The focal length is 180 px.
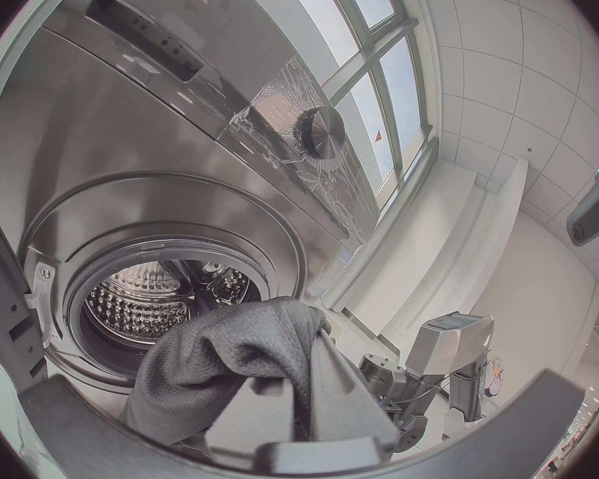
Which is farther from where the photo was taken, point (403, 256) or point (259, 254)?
point (403, 256)

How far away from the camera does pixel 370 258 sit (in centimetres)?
208.9

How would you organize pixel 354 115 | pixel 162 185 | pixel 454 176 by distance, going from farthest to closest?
pixel 454 176 → pixel 354 115 → pixel 162 185

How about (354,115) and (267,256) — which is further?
(354,115)

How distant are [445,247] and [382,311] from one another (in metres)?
1.263

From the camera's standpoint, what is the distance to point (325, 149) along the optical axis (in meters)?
0.177

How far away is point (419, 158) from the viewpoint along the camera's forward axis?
79.03 inches

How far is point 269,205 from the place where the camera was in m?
0.198

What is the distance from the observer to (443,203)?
201.4cm

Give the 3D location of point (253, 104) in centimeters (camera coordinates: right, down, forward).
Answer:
(-3.7, -10.9, 11.8)

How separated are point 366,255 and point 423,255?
32.05 inches

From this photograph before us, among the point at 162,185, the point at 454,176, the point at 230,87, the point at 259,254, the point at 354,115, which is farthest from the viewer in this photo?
the point at 454,176

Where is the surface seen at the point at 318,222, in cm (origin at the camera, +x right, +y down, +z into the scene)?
(2.9, -2.5, 26.5)

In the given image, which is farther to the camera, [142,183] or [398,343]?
[398,343]

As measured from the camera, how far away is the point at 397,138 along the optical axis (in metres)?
1.572

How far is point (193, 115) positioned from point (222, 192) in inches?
2.94

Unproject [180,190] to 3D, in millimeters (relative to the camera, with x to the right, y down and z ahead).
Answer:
(-104, -43, 135)

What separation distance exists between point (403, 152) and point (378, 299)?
1.936 m

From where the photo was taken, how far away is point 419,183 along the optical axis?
2082mm

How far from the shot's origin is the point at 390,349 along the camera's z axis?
221.5 centimetres

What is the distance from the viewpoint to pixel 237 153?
142 millimetres

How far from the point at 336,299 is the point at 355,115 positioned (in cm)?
192.8

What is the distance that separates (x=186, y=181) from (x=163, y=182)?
0.019m
